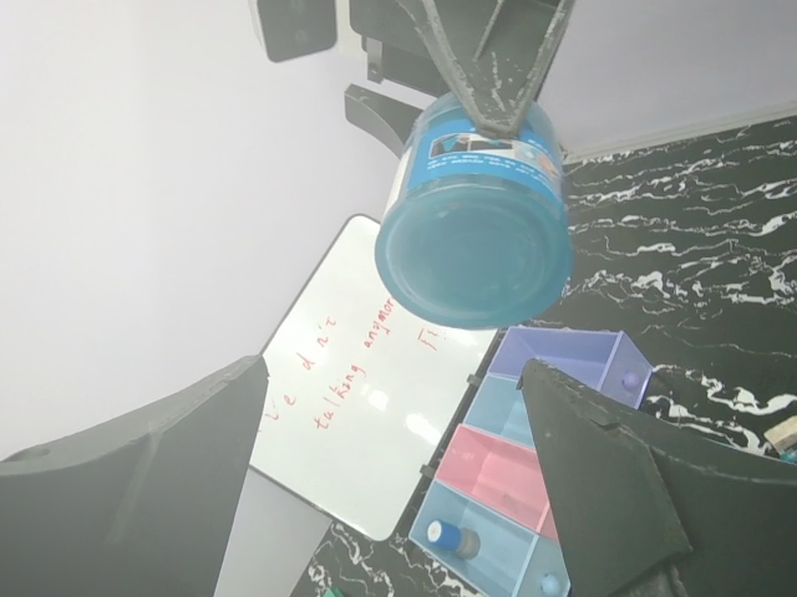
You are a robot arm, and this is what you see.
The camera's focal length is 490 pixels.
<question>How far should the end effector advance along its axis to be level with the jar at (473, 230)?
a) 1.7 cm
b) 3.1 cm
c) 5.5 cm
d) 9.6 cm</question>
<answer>b</answer>
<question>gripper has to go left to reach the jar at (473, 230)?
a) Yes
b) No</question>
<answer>b</answer>
